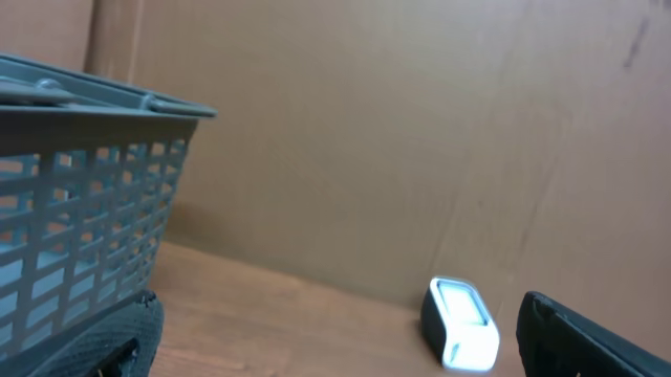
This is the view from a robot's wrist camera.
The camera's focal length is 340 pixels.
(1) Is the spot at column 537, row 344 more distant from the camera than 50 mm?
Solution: yes
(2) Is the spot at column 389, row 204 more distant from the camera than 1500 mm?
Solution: no
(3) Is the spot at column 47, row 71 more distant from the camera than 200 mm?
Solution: yes
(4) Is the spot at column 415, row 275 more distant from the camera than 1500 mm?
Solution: no
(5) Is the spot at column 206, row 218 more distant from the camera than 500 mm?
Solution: yes
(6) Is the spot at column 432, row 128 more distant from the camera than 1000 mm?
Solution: no
